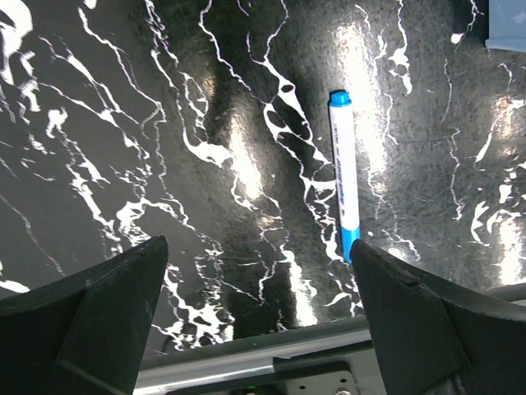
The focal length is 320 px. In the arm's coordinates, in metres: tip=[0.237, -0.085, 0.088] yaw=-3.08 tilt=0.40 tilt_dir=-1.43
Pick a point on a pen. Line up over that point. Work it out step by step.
Pen: at (344, 176)
Spot straight below the gripper: (265, 176)
Offset right in the image ≈ 0.051 m
Offset up in the image ≈ 0.005 m
Image right, in the arm's axes = (cos(yaw), sin(yaw)) = (cos(-3.08), sin(-3.08)) = (-0.998, -0.062)
Image up, in the arm's axes = (-sin(yaw), cos(yaw)) = (0.062, -0.998)
Move = offset right × image right + offset up × image up = 0.051 × (-0.998, -0.062) + 0.005 × (0.062, -0.998) = (-0.051, -0.008) m
Goal = tip + move = (0.237, -0.085) + (-0.051, -0.008) = (0.186, -0.093) m
Length of the move = √((-0.051)² + (-0.008)²) = 0.052 m
Lined up to begin with (within 0.02 m)? 0.052 ≥ 0.02, so no
